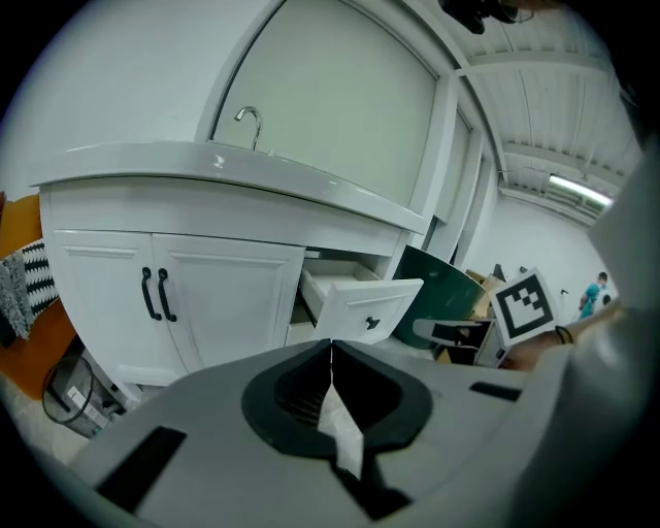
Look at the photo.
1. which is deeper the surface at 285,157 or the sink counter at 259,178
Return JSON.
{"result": "surface at 285,157"}
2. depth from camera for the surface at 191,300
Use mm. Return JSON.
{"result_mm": 252}
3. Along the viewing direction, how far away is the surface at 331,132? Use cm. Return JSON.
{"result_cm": 80.3}
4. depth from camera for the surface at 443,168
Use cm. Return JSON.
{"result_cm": 115.6}
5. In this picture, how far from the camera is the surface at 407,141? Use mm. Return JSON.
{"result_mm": 1058}
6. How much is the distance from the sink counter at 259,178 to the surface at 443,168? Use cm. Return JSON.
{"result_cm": 172.9}
